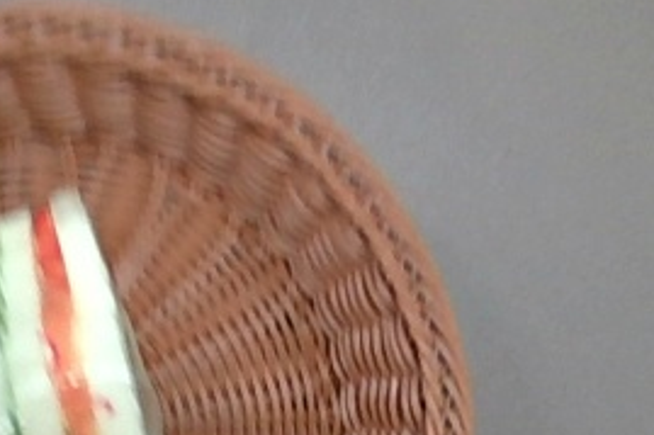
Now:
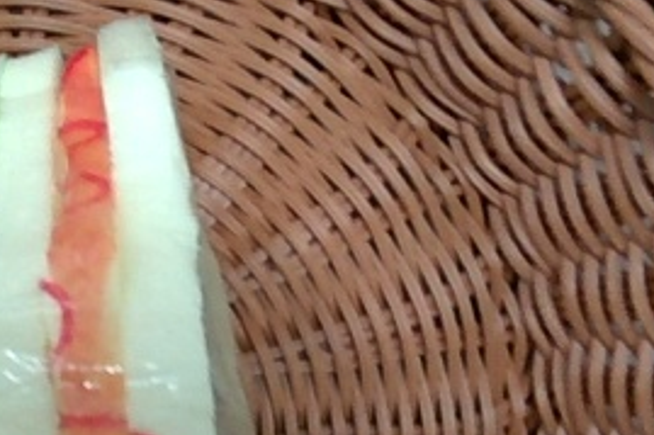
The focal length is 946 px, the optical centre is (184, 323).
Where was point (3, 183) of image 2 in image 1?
[11, 289]
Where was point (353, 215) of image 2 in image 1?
[212, 277]
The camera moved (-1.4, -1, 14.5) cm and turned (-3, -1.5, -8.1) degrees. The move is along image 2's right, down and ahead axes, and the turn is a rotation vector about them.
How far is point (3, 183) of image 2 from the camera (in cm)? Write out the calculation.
Match in image 1: (11, 289)
Lens distortion: small
Corrected for the turn = (11, 289) rotated by (3, 1.5, 8.1) degrees = (46, 217)
Shift in x = 46 − 3 = 43 px
Pixels from centre = 46 − 184 = -138 px
Depth = (focal length × move right − pixels from centre × move ahead) / shift = (946 × (-1.4) − (-138) × 14.5) / 43 = (-1324.4 − (-2001)) / 43 = 676.6 / 43 = 15.7 cm
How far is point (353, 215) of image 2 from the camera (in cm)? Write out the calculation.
Match in image 1: (212, 277)
Lens distortion: small
Corrected for the turn = (212, 277) rotated by (3, 1.5, 8.1) degrees = (247, 233)
Shift in x = 247 − 353 = -106 px
Pixels from centre = 247 − 184 = 63 px
Depth = (focal length × move right − pixels from centre × move ahead) / shift = (946 × (-1.4) − 63 × 14.5) / (-106) = (-1324.4 − 913.5) / (-106) = -2237.9 / (-106) = 21.1 cm
